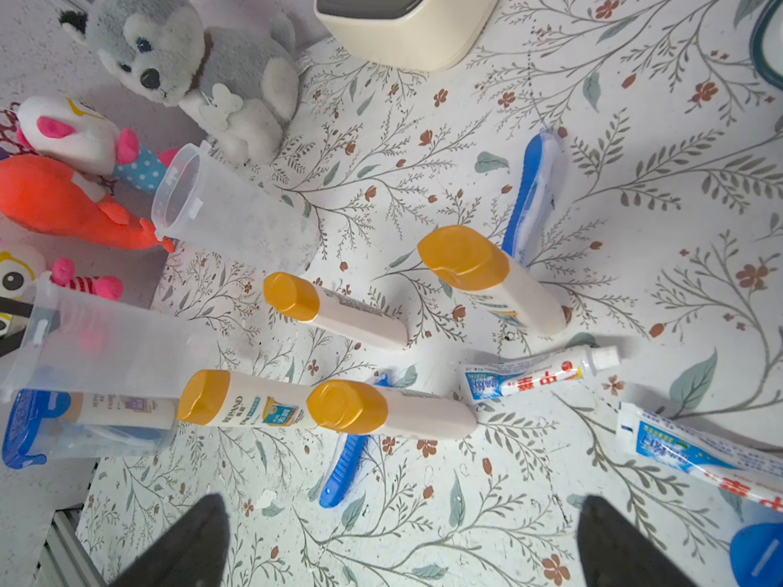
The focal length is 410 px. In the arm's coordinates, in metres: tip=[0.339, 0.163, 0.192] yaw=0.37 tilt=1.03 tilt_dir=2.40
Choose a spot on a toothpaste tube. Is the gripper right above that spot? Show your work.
Toothpaste tube: at (775, 483)
Going straight down, the gripper lands at: (596, 499)
Offset right in the picture ≈ 0.079 m
Offset up in the picture ≈ 0.009 m
Picture right, in the arm's axes = (cos(yaw), sin(yaw)) = (cos(0.37), sin(0.37)) = (0.932, 0.362)
Picture up, in the arm's axes = (-sin(yaw), cos(yaw)) = (-0.362, 0.932)
Move = offset right × picture right + offset up × picture up = 0.079 × (0.932, 0.362) + 0.009 × (-0.362, 0.932) = (0.070, 0.037) m
New position = tip + move = (0.339, 0.163) + (0.070, 0.037) = (0.409, 0.200) m
Distance to move = √(0.070² + 0.037²) = 0.079 m
Lined up (within 0.02 m)? 0.079 ≥ 0.02, so no
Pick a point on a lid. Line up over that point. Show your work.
Lid: at (463, 257)
Going straight down, the gripper lands at: (596, 499)
Offset right in the picture ≈ -0.012 m
Offset up in the picture ≈ 0.094 m
Picture right, in the arm's axes = (cos(yaw), sin(yaw)) = (cos(0.37), sin(0.37)) = (0.932, 0.362)
Picture up, in the arm's axes = (-sin(yaw), cos(yaw)) = (-0.362, 0.932)
Move = offset right × picture right + offset up × picture up = -0.012 × (0.932, 0.362) + 0.094 × (-0.362, 0.932) = (-0.045, 0.083) m
New position = tip + move = (0.339, 0.163) + (-0.045, 0.083) = (0.294, 0.246) m
Distance to move = √((-0.045)² + 0.083²) = 0.094 m
Lined up before the move (within 0.02 m)? 0.094 ≥ 0.02, so no
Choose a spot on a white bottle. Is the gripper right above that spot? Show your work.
White bottle: at (300, 300)
Going straight down, the gripper lands at: (596, 499)
Offset right in the picture ≈ -0.126 m
Offset up in the picture ≈ 0.101 m
Picture right, in the arm's axes = (cos(yaw), sin(yaw)) = (cos(0.37), sin(0.37)) = (0.932, 0.362)
Picture up, in the arm's axes = (-sin(yaw), cos(yaw)) = (-0.362, 0.932)
Move = offset right × picture right + offset up × picture up = -0.126 × (0.932, 0.362) + 0.101 × (-0.362, 0.932) = (-0.154, 0.049) m
New position = tip + move = (0.339, 0.163) + (-0.154, 0.049) = (0.185, 0.212) m
Distance to move = √((-0.154)² + 0.049²) = 0.162 m
Lined up (within 0.02 m)? 0.162 ≥ 0.02, so no
